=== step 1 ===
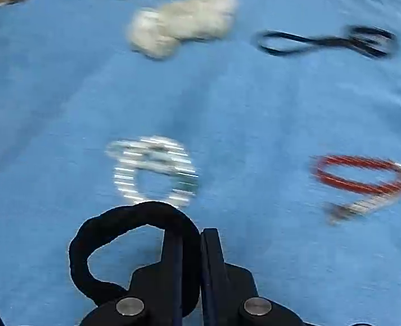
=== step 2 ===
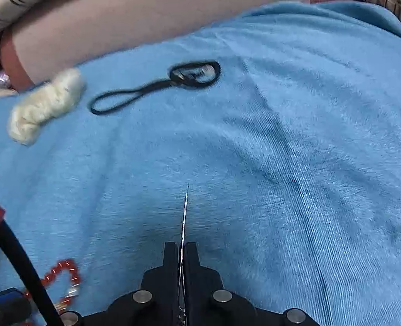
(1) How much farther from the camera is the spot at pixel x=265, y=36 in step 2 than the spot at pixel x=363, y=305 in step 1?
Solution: 11.6 cm
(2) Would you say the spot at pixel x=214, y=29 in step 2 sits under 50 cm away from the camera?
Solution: yes
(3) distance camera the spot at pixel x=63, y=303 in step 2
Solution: 12.9 cm
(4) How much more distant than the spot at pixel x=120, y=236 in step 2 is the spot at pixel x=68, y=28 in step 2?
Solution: 21.1 cm
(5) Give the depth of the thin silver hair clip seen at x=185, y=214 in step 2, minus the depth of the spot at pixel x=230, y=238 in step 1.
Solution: -7.1 cm
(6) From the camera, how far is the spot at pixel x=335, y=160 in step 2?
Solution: 14.8 cm
